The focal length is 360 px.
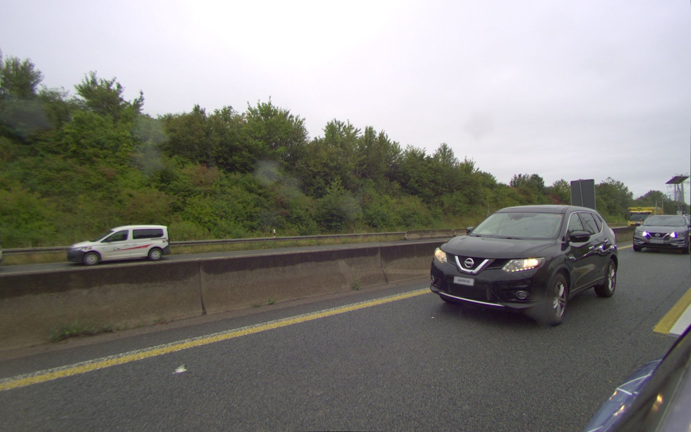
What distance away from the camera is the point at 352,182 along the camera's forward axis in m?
44.3

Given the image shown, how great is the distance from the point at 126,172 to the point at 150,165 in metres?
2.28

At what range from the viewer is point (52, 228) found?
21.5 metres

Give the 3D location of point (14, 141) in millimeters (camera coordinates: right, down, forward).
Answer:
(-24178, -5001, 26473)

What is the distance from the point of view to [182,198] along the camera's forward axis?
27.6 m

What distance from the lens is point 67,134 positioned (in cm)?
2916

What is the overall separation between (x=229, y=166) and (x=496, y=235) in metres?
30.4

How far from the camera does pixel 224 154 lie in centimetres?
3268

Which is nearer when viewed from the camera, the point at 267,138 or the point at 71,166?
the point at 71,166

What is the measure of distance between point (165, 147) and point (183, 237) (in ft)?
37.8

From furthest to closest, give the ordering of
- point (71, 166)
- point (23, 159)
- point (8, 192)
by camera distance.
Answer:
point (71, 166) → point (23, 159) → point (8, 192)

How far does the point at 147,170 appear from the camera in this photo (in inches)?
1101

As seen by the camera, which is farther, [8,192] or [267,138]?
[267,138]

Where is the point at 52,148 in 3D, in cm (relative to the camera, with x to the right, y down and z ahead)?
(-2215, -469, 2747)

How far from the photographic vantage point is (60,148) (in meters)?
27.6

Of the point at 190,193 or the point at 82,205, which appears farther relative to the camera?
the point at 190,193

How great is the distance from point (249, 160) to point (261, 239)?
11860 millimetres

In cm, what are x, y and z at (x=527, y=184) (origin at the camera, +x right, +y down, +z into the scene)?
(4133, -577, 7897)

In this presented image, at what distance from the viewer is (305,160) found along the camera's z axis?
38810 mm

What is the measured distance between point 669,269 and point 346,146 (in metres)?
36.5

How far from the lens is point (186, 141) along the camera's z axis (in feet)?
104

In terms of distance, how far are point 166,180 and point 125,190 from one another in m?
4.47

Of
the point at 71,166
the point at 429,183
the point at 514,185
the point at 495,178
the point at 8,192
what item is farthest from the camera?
the point at 514,185
